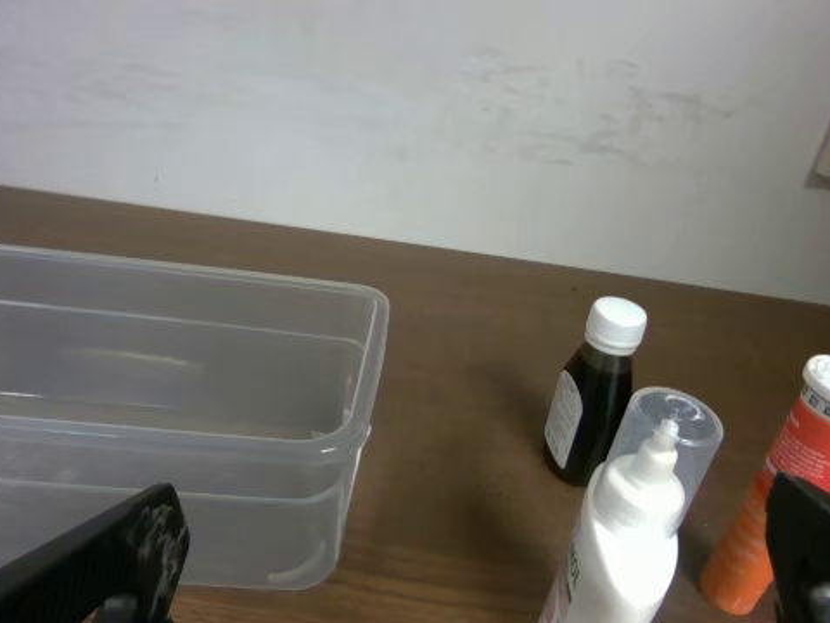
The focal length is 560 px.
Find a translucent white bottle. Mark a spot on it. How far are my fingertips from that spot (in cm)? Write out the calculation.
Where the fingertips would meet: at (451, 515), depth ≈ 9.5 cm
Translucent white bottle: at (614, 578), depth ≈ 17.3 cm
Ahead = object depth - fingertip depth = 17.3 - 9.5 = 7.8 cm
Right of the fingertips ≈ 5.0 cm
Down from the fingertips ≈ 4.9 cm
Straight-line distance = √(ahead² + right² + down²) = √(7.8² + 5.0² + 4.9²) = 10.5 cm
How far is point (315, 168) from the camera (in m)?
0.60
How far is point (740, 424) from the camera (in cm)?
41.0
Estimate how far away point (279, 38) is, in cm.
53.6
